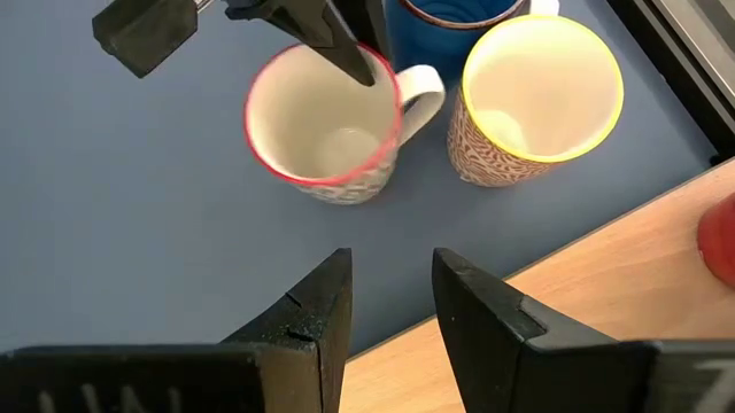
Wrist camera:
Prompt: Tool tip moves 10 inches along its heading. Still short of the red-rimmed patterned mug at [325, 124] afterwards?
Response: No

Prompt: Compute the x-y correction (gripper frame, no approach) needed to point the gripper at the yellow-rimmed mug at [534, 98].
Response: Shift 4.1 inches to the right and 1.4 inches up.

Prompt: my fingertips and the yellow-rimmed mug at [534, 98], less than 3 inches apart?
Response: No

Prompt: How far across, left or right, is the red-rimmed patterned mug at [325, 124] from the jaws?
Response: Maybe 1.6 inches to the left.

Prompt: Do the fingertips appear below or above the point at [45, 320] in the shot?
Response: In the shot, the fingertips are above the point at [45, 320].

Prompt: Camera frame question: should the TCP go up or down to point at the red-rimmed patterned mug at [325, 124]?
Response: Up, as the camera sees it.

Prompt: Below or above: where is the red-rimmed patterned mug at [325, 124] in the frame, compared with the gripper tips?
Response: In the frame, the red-rimmed patterned mug at [325, 124] is above the gripper tips.

